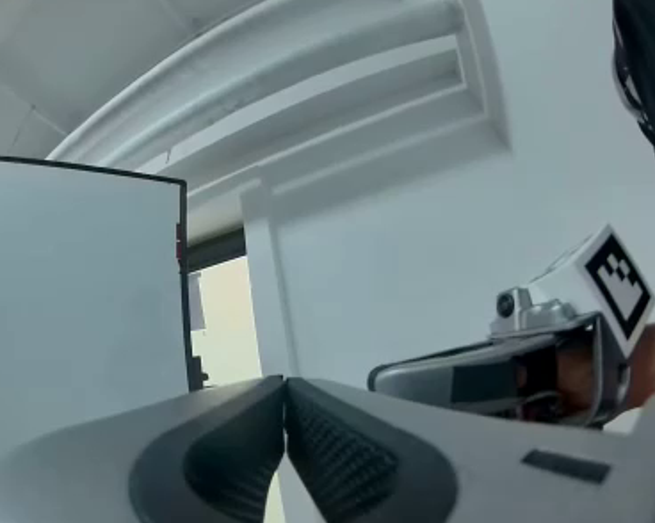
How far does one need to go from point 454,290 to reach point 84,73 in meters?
2.83

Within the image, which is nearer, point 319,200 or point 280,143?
point 319,200

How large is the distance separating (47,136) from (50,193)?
2.32m

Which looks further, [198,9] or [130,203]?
[198,9]

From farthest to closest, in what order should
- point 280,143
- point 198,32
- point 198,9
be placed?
point 198,32, point 198,9, point 280,143

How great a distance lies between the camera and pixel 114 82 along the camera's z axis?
4.896ft

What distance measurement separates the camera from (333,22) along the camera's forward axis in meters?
0.68

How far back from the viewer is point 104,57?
1.28m

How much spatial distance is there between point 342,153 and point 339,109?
0.22m

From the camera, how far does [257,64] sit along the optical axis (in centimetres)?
77.1

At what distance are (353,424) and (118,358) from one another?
27.86 inches

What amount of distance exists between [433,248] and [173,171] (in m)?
1.19

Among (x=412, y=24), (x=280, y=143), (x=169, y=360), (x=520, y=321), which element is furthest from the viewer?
(x=280, y=143)

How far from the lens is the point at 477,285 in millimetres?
821

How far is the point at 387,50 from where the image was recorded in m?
0.82

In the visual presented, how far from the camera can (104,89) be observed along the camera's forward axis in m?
1.50

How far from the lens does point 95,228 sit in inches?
22.38

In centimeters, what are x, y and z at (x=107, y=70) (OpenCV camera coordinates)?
(-168.4, -151.8, 137.9)

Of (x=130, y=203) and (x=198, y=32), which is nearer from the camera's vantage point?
(x=130, y=203)

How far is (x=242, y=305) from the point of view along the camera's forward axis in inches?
51.02

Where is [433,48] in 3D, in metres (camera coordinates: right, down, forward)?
(0.463, -0.853, 0.898)

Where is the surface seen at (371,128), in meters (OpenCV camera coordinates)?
(0.190, -0.540, 1.032)

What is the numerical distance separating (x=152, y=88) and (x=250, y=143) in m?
0.49
